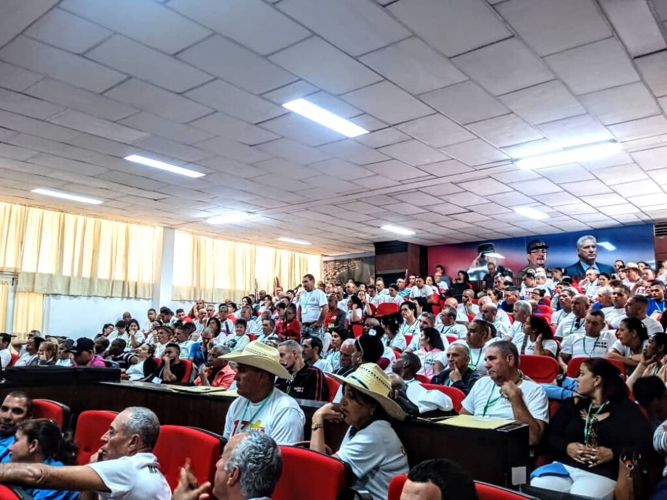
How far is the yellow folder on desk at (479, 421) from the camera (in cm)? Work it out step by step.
Endpoints: (442, 419), (509, 424)
Actual span ≈ 28.5 cm
Span in the image = sqrt((509 - 442)^2 + (424 - 419)^2) = 67 px
Focal length ≈ 520 px
Depth = focal length * actual span / span in the image = 520 * 28.5 / 67 = 221.2 cm
